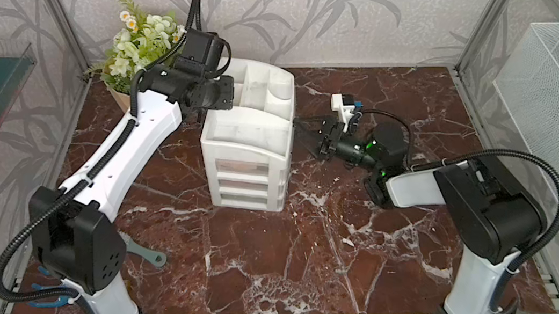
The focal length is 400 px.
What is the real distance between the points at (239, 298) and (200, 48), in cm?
52.5
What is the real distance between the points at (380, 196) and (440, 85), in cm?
58.9
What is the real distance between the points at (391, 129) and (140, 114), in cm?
46.8
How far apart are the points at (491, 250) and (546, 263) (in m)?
0.57
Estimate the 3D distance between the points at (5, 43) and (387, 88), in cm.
99.8
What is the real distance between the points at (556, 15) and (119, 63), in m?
0.95
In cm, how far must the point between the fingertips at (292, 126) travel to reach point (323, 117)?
8.4
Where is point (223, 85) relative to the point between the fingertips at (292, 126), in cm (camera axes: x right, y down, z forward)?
-14.2, -8.5, -11.1
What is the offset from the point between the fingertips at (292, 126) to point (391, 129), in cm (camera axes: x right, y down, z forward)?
17.8, -0.2, -10.7
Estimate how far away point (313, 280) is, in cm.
83.5
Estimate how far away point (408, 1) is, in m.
1.10
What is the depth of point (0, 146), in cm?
88.6
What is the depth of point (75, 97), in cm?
122.1
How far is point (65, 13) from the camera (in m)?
1.09
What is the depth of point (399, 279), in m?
0.84
